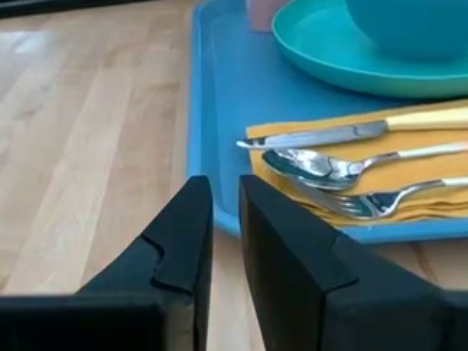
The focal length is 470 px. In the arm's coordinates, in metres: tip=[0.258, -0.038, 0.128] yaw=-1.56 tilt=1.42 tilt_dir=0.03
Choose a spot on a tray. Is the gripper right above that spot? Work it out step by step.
Tray: pixel (207, 91)
Spot straight below the gripper: below the picture
Gap right in the picture ≈ 0.005 m
Gap up in the picture ≈ 0.288 m
Picture right, in the arm's axes = (cos(yaw), sin(yaw)) = (cos(-1.56), sin(-1.56)) = (0.011, -1.000)
Picture up, in the arm's axes = (-sin(yaw), cos(yaw)) = (1.000, 0.011)
Move = gap right × picture right + gap up × picture up = 0.005 × (0.011, -1.000) + 0.288 × (1.000, 0.011) = (0.288, -0.002) m
New position = tip + move = (0.258, -0.038) + (0.288, -0.002) = (0.546, -0.040) m
Length of the move = √(0.288² + (-0.002)²) = 0.288 m
Lined up (within 0.02 m)? 0.288 ≥ 0.02, so no
